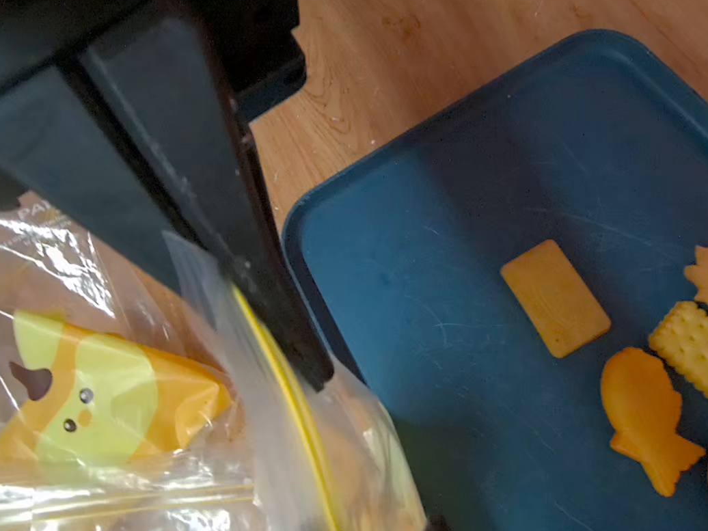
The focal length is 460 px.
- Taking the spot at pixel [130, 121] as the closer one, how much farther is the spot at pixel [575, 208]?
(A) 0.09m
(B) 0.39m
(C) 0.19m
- C
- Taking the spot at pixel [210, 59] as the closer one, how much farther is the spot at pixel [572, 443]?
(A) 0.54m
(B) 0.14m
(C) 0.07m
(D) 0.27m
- B
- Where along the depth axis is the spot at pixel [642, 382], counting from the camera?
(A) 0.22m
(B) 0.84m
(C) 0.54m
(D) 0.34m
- A
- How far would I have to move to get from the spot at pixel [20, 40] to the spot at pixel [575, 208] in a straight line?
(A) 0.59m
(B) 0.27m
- B
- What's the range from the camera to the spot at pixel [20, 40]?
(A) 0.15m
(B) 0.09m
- B
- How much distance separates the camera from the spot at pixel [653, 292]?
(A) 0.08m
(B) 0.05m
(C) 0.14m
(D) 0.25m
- D
